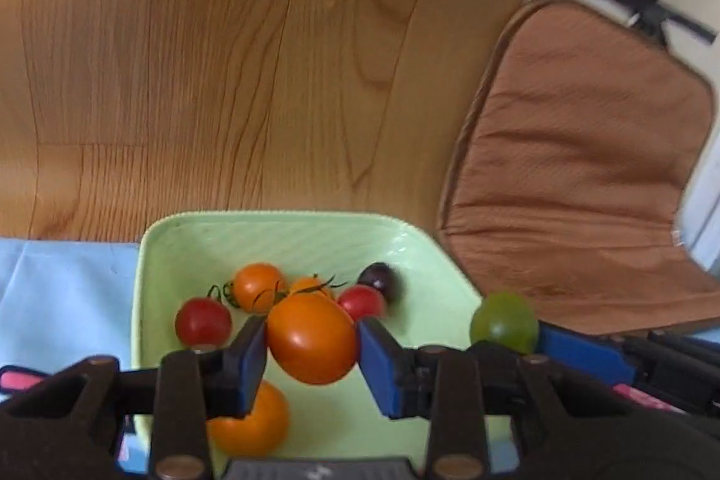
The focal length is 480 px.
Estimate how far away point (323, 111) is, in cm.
29.4
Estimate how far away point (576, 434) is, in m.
0.061
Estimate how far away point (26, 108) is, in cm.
24.4
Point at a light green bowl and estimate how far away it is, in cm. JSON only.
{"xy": [189, 252], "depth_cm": 22.9}
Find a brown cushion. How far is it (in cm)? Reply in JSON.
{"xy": [585, 130], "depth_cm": 32.7}
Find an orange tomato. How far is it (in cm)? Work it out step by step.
Pixel: (312, 335)
Endpoints: (282, 368), (342, 308)
Size in pixels = √((342 - 282)² + (368 - 308)²) = 85 px
Physical size ≈ 2.4 cm
Depth = focal length × physical size / size in pixels = 480 × 2.4 / 85 = 13.6 cm
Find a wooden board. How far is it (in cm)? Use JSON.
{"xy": [115, 7], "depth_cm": 21.9}
